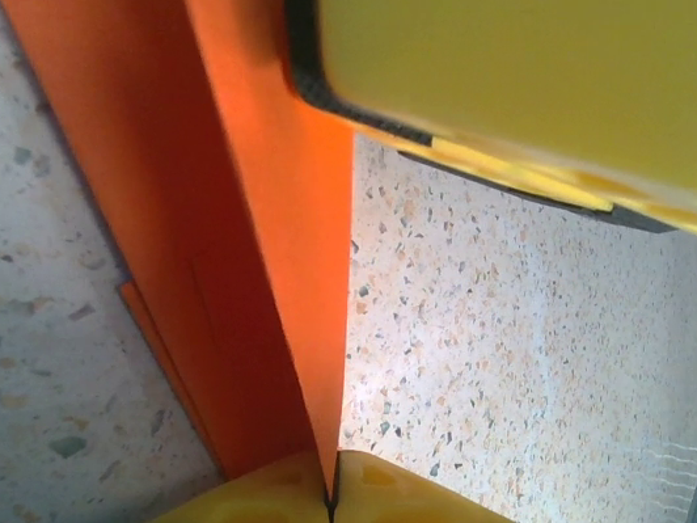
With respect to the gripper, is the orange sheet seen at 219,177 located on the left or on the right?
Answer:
Left.
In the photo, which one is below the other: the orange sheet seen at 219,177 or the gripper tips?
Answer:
The gripper tips.
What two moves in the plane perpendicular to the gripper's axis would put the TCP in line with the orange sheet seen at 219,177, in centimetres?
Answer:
Left: 1.7 centimetres, then up: 5.3 centimetres.
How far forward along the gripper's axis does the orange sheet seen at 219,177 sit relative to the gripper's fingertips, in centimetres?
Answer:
Approximately 0.7 centimetres.
